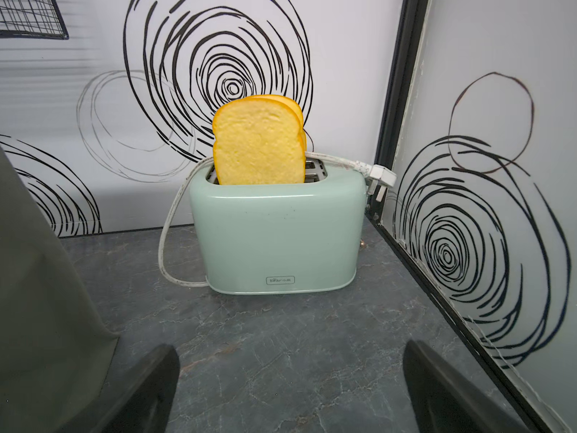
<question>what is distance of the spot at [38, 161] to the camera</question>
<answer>459 mm</answer>
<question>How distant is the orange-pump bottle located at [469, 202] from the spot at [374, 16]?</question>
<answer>No orange-pump bottle in view</answer>
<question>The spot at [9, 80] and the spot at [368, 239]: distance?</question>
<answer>659 mm</answer>
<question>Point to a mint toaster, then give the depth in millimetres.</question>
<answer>[277, 232], 291 mm</answer>
